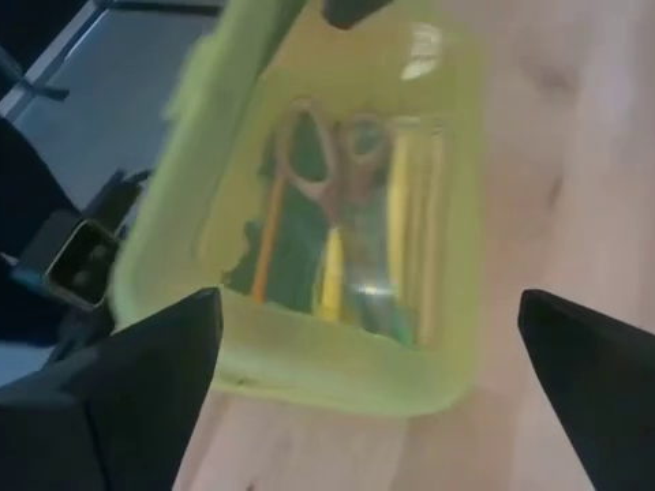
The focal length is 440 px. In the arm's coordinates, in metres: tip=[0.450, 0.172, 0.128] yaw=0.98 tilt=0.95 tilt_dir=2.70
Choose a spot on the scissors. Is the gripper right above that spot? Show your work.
Scissors: at (350, 266)
Where the gripper would land: (407, 422)
Gap right in the picture: about -0.021 m
Gap up in the picture: about 0.073 m
Picture right, in the arm's axes = (cos(yaw), sin(yaw)) = (cos(0.98), sin(0.98)) = (0.557, 0.830)
Picture up, in the arm's axes = (-sin(yaw), cos(yaw)) = (-0.830, 0.557)
Move = gap right * picture right + gap up * picture up = -0.021 * (0.557, 0.830) + 0.073 * (-0.830, 0.557) = (-0.072, 0.023) m
Target = tip + move = (0.450, 0.172) + (-0.072, 0.023) = (0.378, 0.195) m
Distance to move = sqrt((-0.072)^2 + 0.023^2) = 0.076 m
Lined up (within 0.02 m)? 0.076 >= 0.02, so no
